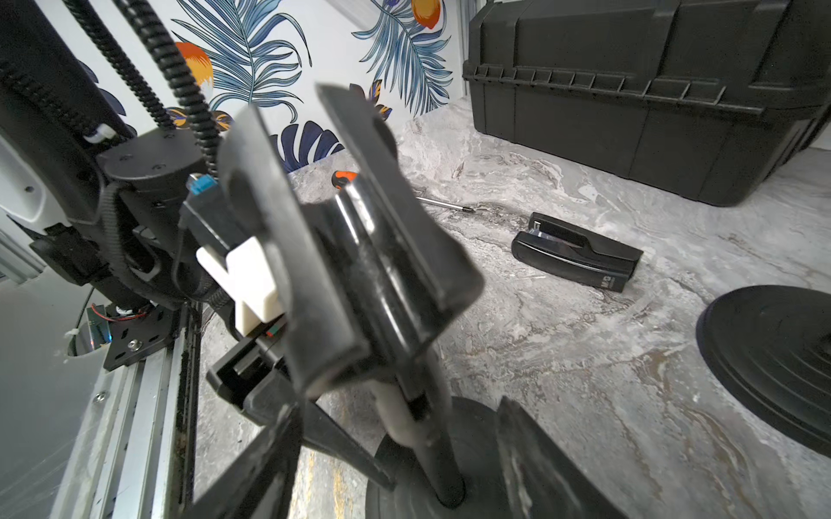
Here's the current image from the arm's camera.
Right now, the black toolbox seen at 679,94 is 38 centimetres from the gripper tips.
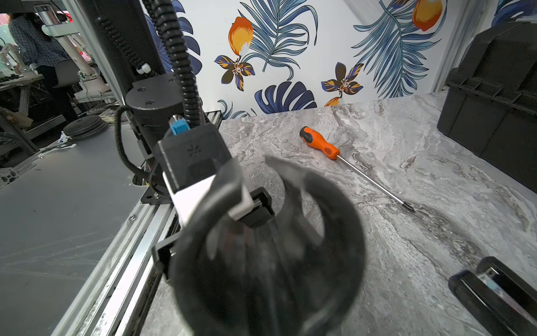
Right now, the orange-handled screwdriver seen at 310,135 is 37 centimetres from the gripper tips.
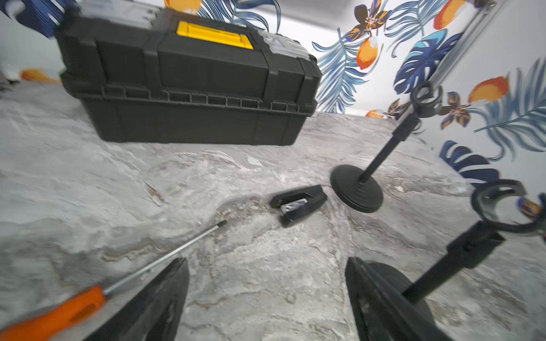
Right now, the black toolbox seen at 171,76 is 28 centimetres from the gripper tips.
